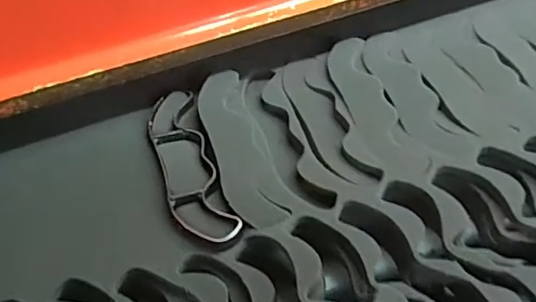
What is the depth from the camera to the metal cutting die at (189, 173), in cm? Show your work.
Edges: (160, 97), (217, 243)
Physical size across the view ≈ 16.3 cm
Apparent size = √((217 − 160)² + (243 − 97)²) = 157 px
Focal length ≈ 530 px
Depth = focal length × physical size ÷ apparent size = 530 × 16.3 ÷ 157 = 55.0 cm
